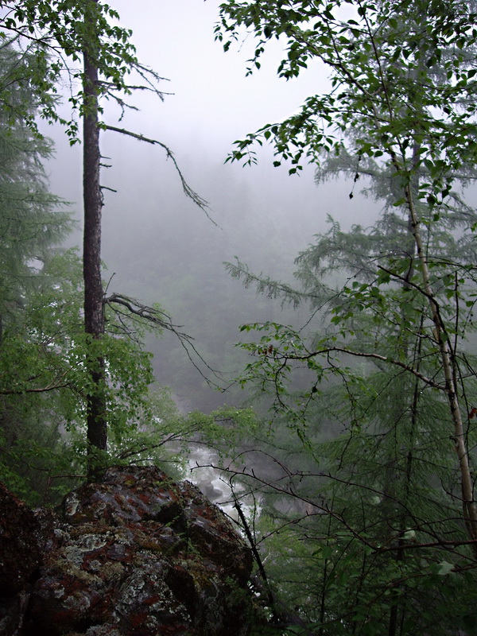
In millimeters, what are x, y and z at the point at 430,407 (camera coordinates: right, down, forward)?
(2243, 1045, 4355)

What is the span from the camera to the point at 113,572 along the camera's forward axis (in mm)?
2834

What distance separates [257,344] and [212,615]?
213 centimetres

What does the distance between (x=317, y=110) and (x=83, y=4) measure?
296 centimetres

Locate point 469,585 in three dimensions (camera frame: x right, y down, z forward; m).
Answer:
(1.34, 1.56, 2.17)

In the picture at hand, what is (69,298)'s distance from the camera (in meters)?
11.2

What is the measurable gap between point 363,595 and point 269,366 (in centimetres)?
185

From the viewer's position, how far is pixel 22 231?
33.6 feet

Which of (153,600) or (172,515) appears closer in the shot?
(153,600)

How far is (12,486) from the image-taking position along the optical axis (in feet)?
14.3

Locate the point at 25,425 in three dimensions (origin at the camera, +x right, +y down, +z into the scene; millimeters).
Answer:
(-5202, 2625, 9086)

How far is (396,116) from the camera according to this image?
248cm

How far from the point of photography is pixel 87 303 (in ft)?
20.1

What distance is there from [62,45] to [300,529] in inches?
277

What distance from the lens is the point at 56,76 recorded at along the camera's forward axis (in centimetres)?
433

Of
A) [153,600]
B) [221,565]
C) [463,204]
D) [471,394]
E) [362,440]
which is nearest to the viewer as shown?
[153,600]

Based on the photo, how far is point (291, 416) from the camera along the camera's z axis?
3.68 metres

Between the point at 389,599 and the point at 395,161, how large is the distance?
3.19 m

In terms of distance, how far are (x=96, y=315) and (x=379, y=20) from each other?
5.27 metres

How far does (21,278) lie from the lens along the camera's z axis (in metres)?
10.9

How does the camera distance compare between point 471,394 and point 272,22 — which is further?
point 471,394

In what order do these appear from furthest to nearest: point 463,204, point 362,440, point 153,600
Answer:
point 463,204, point 362,440, point 153,600
